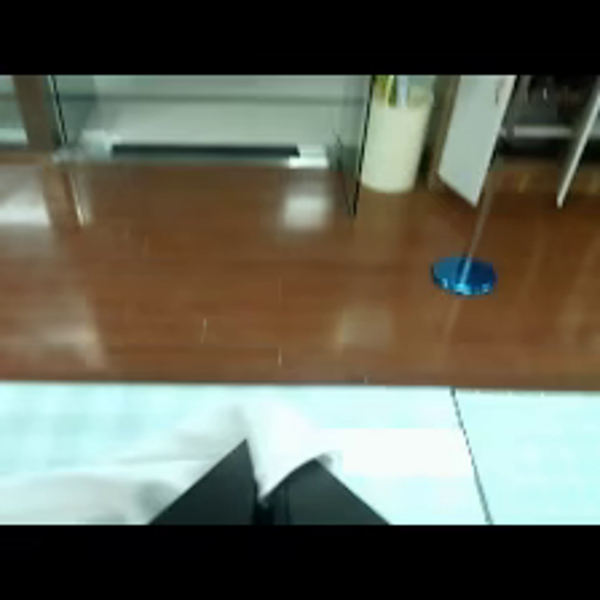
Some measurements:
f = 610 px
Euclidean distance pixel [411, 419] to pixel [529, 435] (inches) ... 6.0
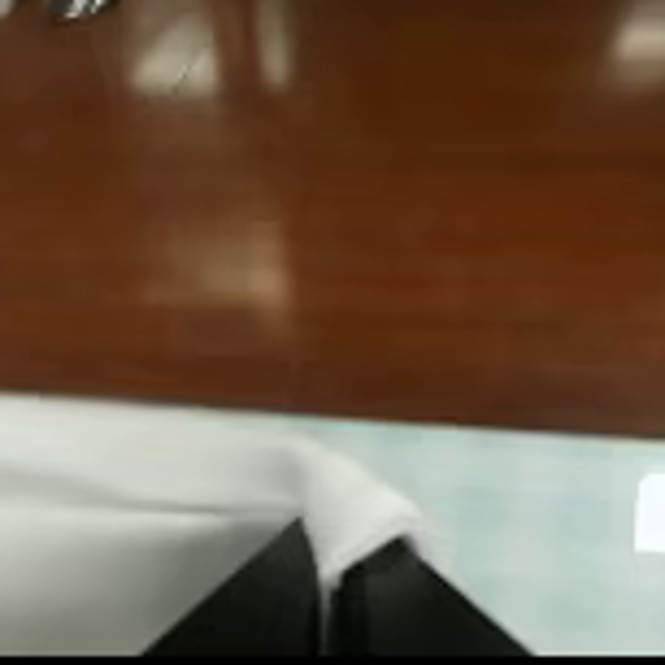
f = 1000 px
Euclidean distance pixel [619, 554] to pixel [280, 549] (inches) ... 25.0
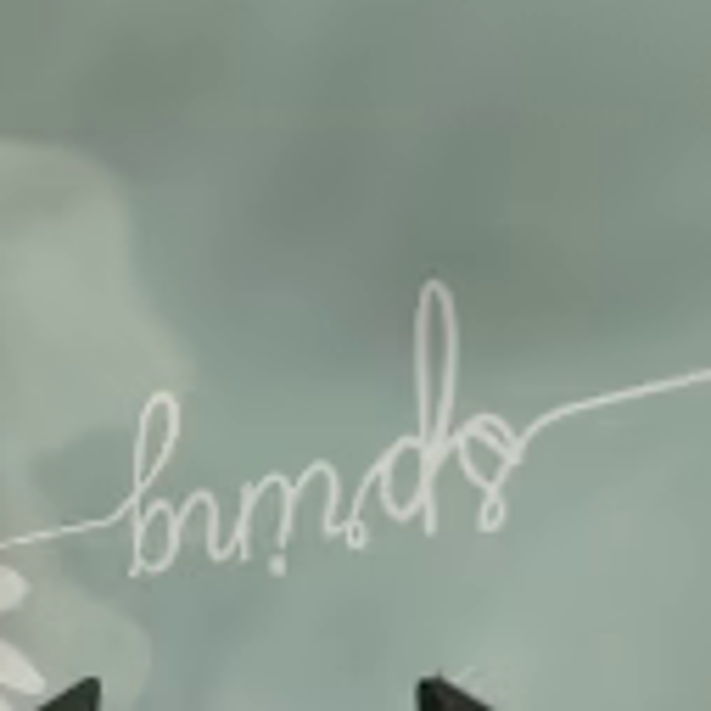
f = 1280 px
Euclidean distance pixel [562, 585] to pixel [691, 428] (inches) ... 1.4
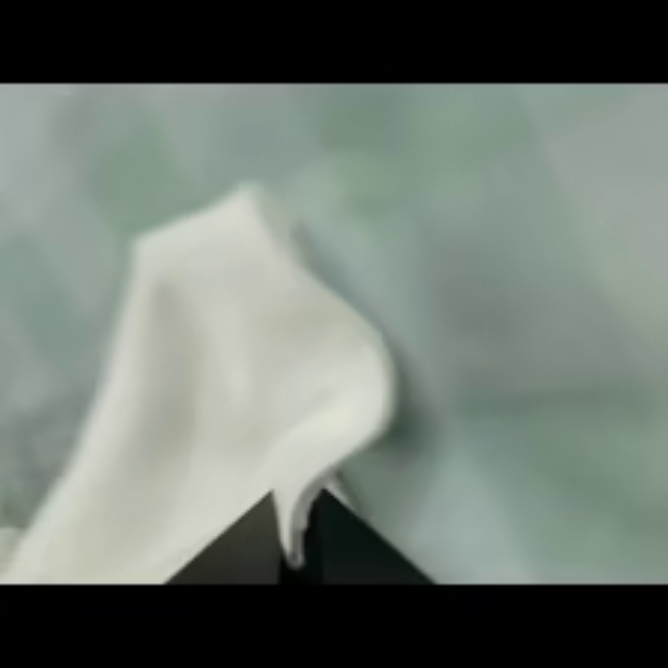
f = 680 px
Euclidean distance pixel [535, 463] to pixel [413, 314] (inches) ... 1.6
